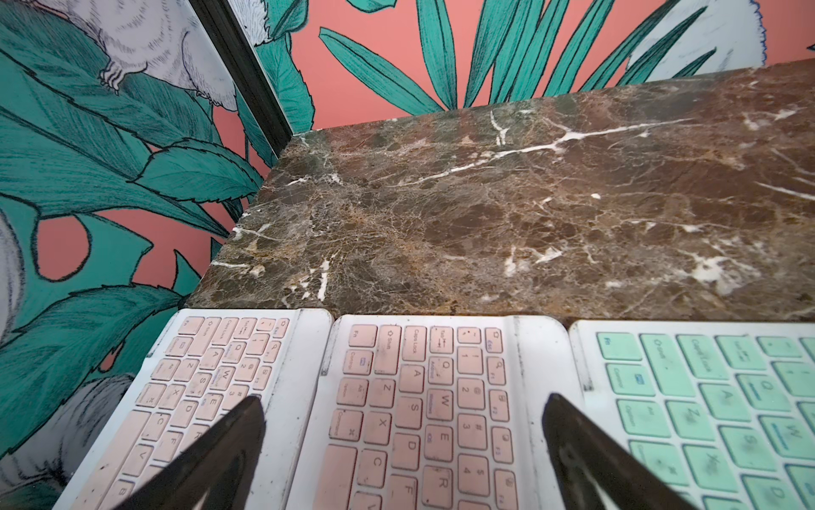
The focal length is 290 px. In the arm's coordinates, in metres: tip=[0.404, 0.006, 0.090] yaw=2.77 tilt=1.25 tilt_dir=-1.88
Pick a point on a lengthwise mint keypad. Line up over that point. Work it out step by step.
Lengthwise mint keypad: at (717, 399)
Spot straight below the gripper: (428, 455)
Offset right in the image ≈ 0.139 m
Offset up in the image ≈ 0.015 m
Image right, in the arm's axes = (cos(yaw), sin(yaw)) = (cos(2.77), sin(2.77)) = (-0.932, 0.363)
Image up, in the arm's axes = (-sin(yaw), cos(yaw)) = (-0.363, -0.932)
Move = offset right × image right + offset up × image up = 0.139 × (-0.932, 0.363) + 0.015 × (-0.363, -0.932) = (-0.135, 0.036) m
Target = tip + move = (0.404, 0.006) + (-0.135, 0.036) = (0.269, 0.042) m
Distance to move = √((-0.135)² + 0.036²) = 0.140 m
Lined up before moving (within 0.02 m)? 0.140 ≥ 0.02, so no
